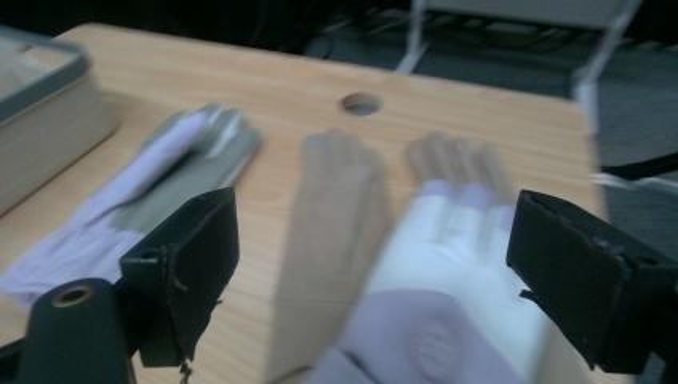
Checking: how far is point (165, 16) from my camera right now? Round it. Around 130 centimetres.
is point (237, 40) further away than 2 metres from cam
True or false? False.
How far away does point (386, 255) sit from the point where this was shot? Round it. Around 24 centimetres.
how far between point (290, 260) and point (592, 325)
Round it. Around 23 centimetres.
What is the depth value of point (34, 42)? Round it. Around 37 centimetres.
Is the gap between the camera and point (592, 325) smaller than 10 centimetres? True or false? True.
